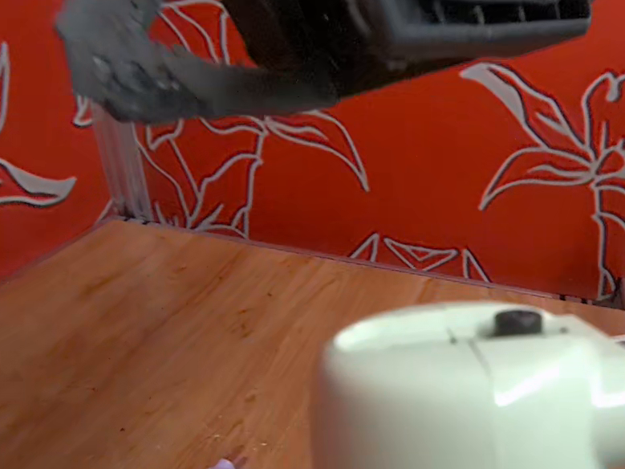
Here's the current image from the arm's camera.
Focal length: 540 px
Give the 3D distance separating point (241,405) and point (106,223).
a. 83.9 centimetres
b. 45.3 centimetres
b
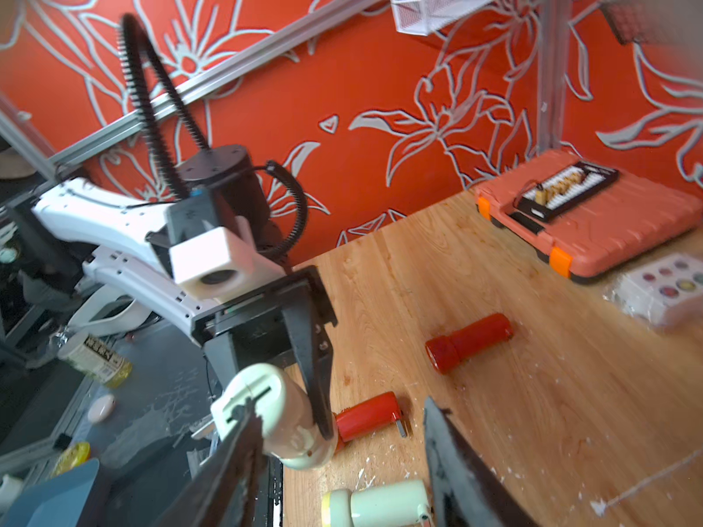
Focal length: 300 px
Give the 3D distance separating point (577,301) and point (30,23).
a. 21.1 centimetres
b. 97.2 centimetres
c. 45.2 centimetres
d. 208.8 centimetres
b
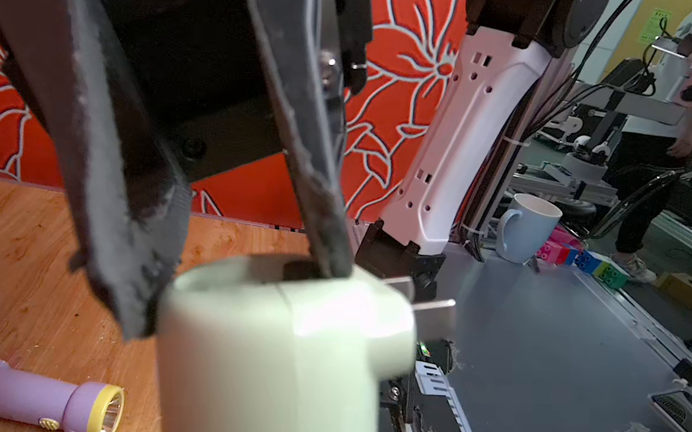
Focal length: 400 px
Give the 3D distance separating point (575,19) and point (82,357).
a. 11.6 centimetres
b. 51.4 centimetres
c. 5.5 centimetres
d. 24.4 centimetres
b
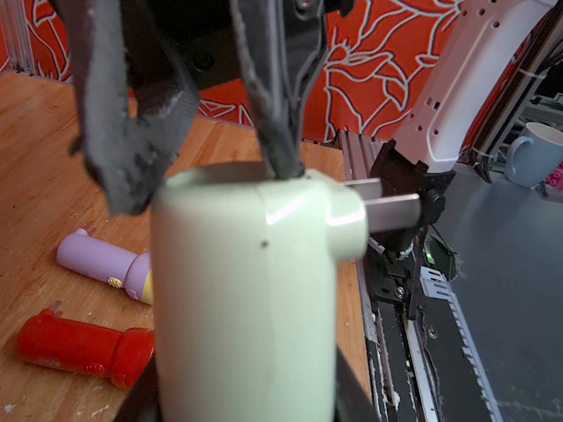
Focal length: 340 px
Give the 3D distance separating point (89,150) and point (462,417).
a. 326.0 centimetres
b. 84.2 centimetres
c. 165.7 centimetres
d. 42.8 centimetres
d
